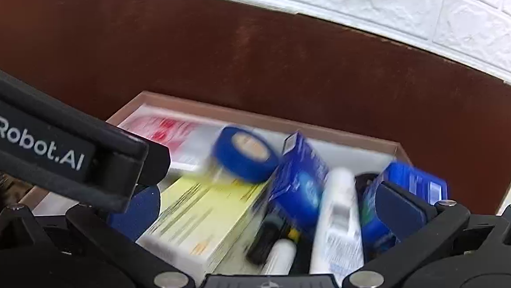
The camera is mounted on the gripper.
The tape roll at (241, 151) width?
About 5.5 centimeters across.
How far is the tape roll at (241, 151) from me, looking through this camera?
The depth is 27.2 centimeters.
